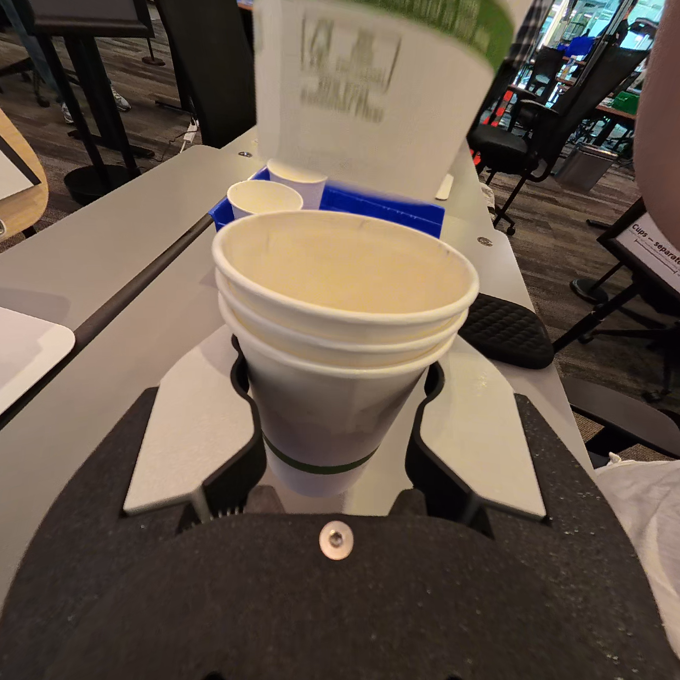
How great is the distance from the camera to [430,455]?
68mm

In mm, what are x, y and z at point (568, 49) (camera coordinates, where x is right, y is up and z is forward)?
(2867, 3645, 3583)

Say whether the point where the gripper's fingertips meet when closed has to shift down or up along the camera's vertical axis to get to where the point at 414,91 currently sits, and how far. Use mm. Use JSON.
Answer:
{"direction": "up", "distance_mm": 48}

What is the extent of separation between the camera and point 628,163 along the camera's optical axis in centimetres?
440.9

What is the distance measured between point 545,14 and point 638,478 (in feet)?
6.90

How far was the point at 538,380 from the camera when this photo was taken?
40.0 centimetres

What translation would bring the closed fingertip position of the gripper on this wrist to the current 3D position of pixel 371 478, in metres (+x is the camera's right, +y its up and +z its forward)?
(0.031, -0.141, 0.130)

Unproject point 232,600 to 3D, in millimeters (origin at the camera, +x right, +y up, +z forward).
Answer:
(-16, -39, 42)

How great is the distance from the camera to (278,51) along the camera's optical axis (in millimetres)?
63

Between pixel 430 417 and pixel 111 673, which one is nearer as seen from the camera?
pixel 111 673

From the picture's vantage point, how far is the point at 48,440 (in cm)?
24.3

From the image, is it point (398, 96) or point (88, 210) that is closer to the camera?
point (398, 96)

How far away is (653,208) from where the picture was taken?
0.27 meters

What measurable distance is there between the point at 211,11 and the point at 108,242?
1015mm

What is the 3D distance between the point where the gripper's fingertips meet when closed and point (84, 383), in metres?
0.29

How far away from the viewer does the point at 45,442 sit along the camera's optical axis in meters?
0.24

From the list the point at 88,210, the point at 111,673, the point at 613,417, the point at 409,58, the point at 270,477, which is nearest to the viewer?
the point at 111,673

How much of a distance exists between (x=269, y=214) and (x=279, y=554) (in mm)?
113

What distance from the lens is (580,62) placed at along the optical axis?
346.7cm

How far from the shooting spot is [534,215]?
107.20 inches

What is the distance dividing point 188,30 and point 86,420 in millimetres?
1141

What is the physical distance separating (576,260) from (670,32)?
2704 millimetres

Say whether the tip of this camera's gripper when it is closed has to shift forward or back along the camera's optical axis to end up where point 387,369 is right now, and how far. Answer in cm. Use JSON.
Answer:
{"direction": "back", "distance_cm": 6.4}

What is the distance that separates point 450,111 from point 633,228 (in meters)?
0.87

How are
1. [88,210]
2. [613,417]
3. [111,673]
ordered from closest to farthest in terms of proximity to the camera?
[111,673], [88,210], [613,417]

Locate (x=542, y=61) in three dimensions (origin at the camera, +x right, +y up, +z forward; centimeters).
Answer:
(262.4, 361.0, 369.2)

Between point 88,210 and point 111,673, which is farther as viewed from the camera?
point 88,210
